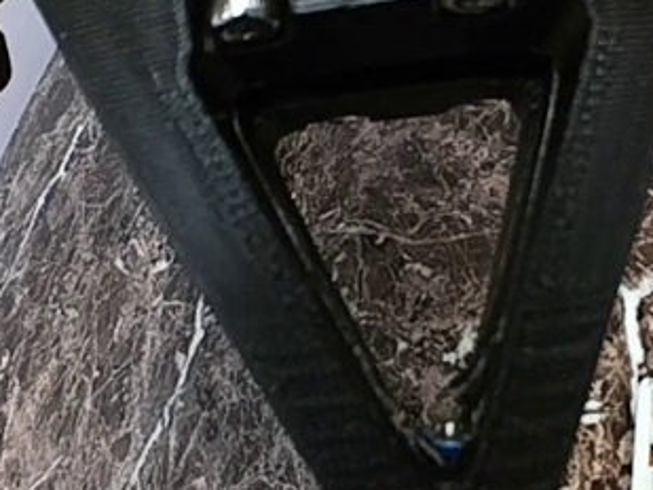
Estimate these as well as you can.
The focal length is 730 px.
Can you tell how far the point at (x=11, y=393) is from the camera? (in inches) Roughly is fine. Return JSON.

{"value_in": 19}

Please report the distance between the lens and the point at (x=144, y=241). (in inches) Roughly is fine. Return JSON.

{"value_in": 18}

How distant is the point at (x=356, y=233) from the point at (x=229, y=476)? (in inches) Roughly is fine. Return JSON.

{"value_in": 5}

